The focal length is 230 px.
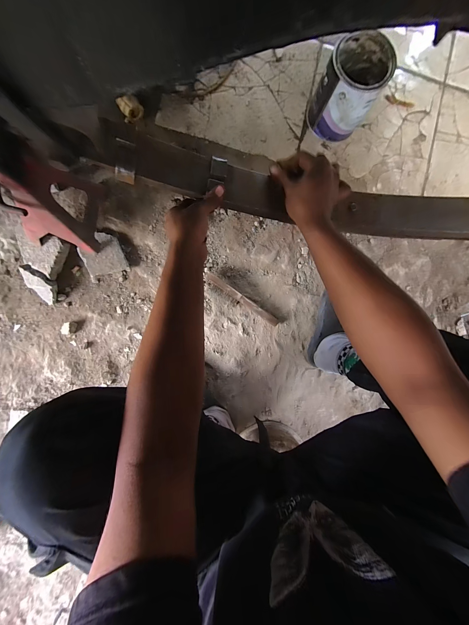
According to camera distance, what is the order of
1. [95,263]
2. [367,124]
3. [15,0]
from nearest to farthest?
[15,0] < [95,263] < [367,124]

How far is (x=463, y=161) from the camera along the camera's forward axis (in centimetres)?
67.6

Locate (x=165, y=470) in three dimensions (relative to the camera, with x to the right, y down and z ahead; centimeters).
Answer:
(-6.4, 14.6, 21.0)

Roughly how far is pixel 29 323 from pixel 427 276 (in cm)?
112.5

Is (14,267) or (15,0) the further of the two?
(14,267)

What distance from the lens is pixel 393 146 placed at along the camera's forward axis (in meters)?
0.660

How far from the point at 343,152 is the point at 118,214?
645 mm

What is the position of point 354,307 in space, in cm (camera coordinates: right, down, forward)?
(15.9, -0.7, 30.1)

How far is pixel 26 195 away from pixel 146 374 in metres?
0.434

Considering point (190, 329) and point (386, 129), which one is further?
point (386, 129)

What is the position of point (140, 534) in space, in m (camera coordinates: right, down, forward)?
(-0.071, 0.168, 0.172)

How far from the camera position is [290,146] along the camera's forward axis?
635 millimetres

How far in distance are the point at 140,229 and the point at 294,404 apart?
649 mm

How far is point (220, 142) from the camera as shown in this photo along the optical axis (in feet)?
2.011

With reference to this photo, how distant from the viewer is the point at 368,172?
65.6 centimetres

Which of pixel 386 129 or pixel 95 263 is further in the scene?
pixel 386 129

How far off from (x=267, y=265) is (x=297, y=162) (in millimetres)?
293

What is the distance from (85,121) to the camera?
0.873 ft

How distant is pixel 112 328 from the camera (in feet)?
2.052

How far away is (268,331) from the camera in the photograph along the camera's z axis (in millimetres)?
654

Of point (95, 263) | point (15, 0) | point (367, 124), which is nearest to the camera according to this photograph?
point (15, 0)

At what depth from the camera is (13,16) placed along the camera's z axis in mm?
190

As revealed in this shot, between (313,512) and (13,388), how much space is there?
75.6cm
